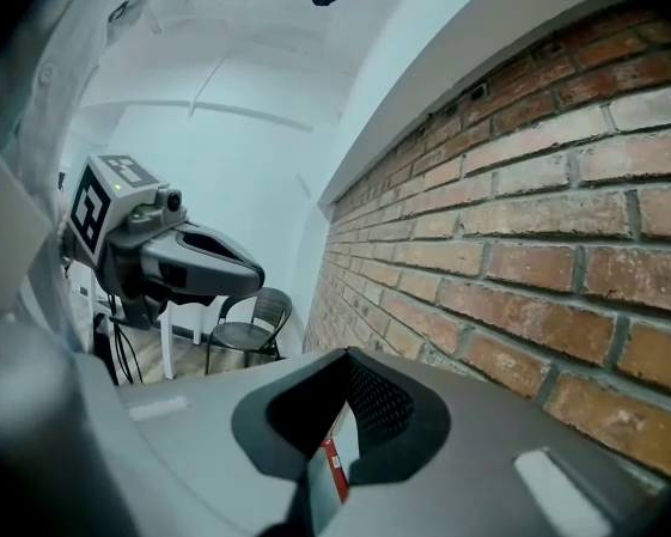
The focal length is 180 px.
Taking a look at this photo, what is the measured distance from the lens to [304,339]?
58.54 inches

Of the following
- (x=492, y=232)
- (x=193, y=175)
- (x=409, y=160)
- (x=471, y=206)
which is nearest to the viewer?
(x=492, y=232)

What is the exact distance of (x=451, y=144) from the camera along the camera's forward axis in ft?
0.929

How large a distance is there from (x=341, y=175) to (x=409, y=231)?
581 millimetres

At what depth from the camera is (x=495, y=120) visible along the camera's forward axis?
17.7 centimetres

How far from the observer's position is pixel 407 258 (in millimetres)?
378

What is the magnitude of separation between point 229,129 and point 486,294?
2.047m

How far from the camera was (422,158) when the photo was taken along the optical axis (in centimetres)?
37.9

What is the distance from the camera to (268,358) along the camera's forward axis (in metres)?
1.579

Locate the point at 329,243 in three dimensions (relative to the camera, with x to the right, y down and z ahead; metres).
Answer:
(-0.044, -0.180, 1.278)

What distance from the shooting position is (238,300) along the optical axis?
137.4 centimetres

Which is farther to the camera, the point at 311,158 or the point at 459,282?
the point at 311,158

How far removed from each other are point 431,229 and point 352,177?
62.5 centimetres

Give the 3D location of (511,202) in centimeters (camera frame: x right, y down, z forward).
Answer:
(23.1, -8.7, 16.6)

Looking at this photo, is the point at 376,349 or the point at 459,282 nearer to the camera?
the point at 459,282

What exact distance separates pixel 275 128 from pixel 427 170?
162.9 centimetres

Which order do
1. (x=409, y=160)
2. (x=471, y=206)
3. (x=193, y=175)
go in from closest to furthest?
(x=471, y=206) → (x=409, y=160) → (x=193, y=175)

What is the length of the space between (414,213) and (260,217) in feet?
4.385

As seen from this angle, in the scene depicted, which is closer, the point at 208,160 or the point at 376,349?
the point at 376,349

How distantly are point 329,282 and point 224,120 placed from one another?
1777 mm

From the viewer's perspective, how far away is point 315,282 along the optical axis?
148.4 centimetres

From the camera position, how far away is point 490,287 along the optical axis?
18.5cm

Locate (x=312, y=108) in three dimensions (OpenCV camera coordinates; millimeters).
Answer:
(-251, -1549, 1391)
